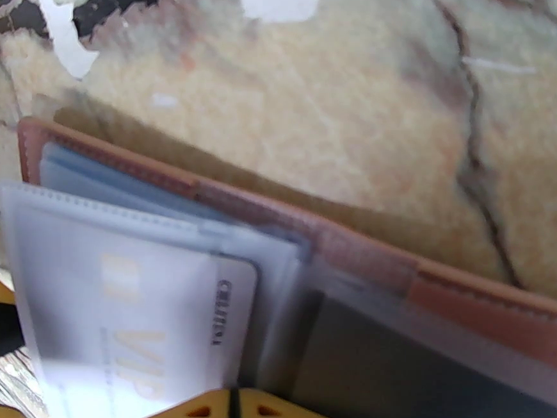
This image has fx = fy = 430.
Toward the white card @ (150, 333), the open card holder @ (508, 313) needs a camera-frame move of 6.3 cm left, 1.2 cm down and 2.9 cm forward.
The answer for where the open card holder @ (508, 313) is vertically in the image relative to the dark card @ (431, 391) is up.
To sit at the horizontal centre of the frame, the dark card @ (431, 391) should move left.
